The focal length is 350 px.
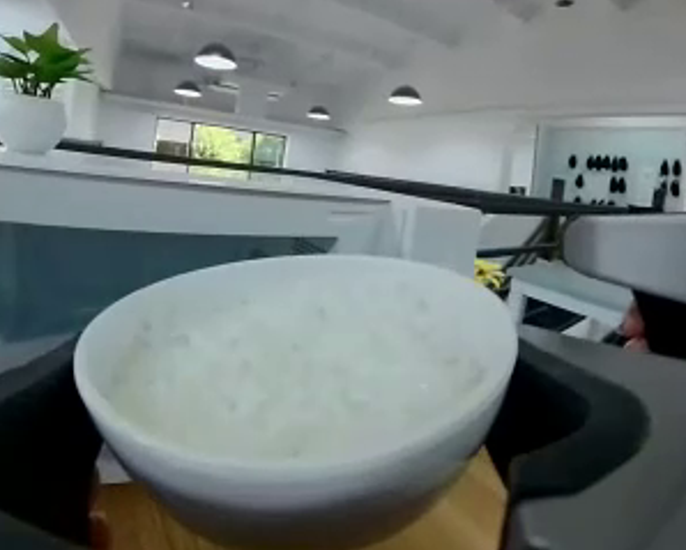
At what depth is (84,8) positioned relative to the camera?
2.238 metres

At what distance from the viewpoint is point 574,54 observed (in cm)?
384.1

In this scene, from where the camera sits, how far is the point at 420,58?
5601 mm

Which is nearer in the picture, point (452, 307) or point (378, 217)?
point (452, 307)

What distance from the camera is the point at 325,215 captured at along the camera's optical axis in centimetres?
26.2

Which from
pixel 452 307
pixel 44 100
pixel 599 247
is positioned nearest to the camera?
pixel 452 307

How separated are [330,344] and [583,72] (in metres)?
5.639

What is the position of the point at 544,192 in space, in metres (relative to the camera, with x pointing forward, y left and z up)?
(5.689, -3.530, 1.253)

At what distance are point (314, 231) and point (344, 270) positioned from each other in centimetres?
15.4

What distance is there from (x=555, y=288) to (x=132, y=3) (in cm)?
617.4

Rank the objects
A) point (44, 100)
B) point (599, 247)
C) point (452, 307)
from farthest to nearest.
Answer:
1. point (44, 100)
2. point (599, 247)
3. point (452, 307)

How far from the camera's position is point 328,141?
6.472 m

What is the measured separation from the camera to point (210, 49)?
3352 millimetres

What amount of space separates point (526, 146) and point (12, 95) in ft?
21.185

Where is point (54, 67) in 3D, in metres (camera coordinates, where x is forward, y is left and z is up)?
(0.178, 0.221, 0.145)

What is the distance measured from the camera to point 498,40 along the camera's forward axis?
15.039 ft

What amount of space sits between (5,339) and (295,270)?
0.400m

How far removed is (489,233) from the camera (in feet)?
13.005

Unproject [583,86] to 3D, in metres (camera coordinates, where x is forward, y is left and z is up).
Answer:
(3.885, -3.378, 2.287)

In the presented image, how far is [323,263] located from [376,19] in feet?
19.429

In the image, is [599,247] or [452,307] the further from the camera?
[599,247]

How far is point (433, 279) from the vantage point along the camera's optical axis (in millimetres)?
108
